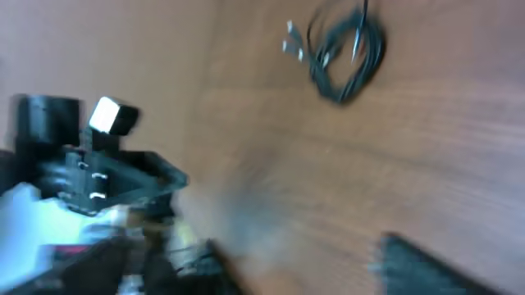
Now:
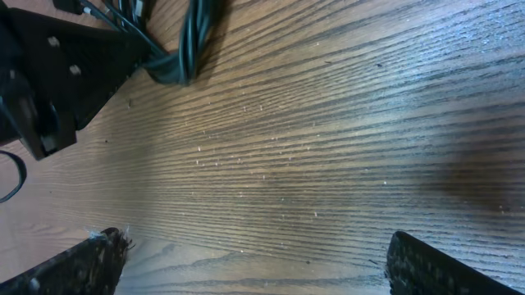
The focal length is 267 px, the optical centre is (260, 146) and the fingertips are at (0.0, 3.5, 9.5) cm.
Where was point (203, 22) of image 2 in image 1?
[359, 83]
